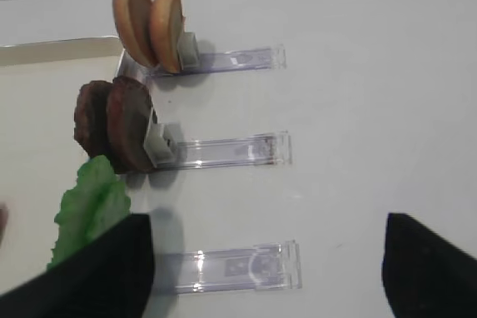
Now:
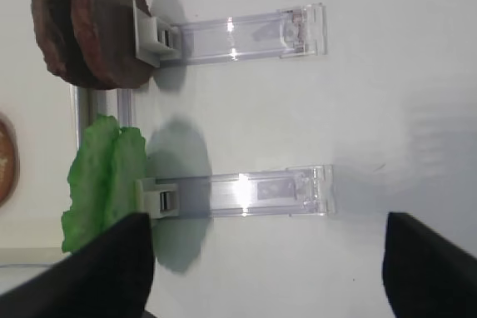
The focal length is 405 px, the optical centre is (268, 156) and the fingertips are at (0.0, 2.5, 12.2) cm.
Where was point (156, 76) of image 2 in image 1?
[150, 176]
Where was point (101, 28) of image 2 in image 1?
[127, 109]
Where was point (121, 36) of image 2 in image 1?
[137, 125]
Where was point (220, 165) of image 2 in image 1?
[193, 246]
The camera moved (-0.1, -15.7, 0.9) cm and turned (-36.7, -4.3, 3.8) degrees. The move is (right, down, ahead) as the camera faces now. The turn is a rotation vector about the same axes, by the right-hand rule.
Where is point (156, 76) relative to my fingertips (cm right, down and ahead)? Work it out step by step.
Match in image 1: (150, 176)
Lens distortion: small
Corrected for the turn = (150, 176) rotated by (36.7, 4.3, -3.8) degrees = (156, -104)
Disparity in y = -104 - 76 = -180 px
Pixels from centre = -104 - 156 = -260 px
Depth = (focal length * move down - pixels from centre * move ahead) / disparity = (405 * (-15.7) - (-260) * 0.9) / (-180) = (-6358.5 - (-234)) / (-180) = -6124.5 / (-180) = 34.0 cm
Right of the camera = (x - centre x) * depth / focal length = (156 - 268) * 34.0 / 405 = -9.4 cm
Down from the camera = (y - centre y) * depth / focal length = (76 - 156) * 34.0 / 405 = -6.7 cm
From the fingertips = (right, down, depth) - fingertips = (-9.4, -6.7, 34.0) - (0.0, 2.5, 12.2) = (-9.4, -9.2, 21.8) cm
Would the fingertips close on that exact spot? no
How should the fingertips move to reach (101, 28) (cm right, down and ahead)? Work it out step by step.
Match in image 1: (127, 109)
Lens distortion: small
Corrected for the turn = (127, 109) rotated by (36.7, 4.3, -3.8) degrees = (105, -205)
Disparity in y = -205 - 28 = -233 px
Pixels from centre = -205 - 156 = -361 px
Depth = (focal length * move down - pixels from centre * move ahead) / disparity = (405 * (-15.7) - (-361) * 0.9) / (-233) = (-6358.5 - (-324.9)) / (-233) = -6033.6 / (-233) = 25.9 cm
Right of the camera = (x - centre x) * depth / focal length = (101 - 268) * 25.9 / 405 = -10.7 cm
Down from the camera = (y - centre y) * depth / focal length = (28 - 156) * 25.9 / 405 = -8.2 cm
From the fingertips = (right, down, depth) - fingertips = (-10.7, -8.2, 25.9) - (0.0, 2.5, 12.2) = (-10.7, -10.7, 13.7) cm
Would the fingertips close on that exact spot? no
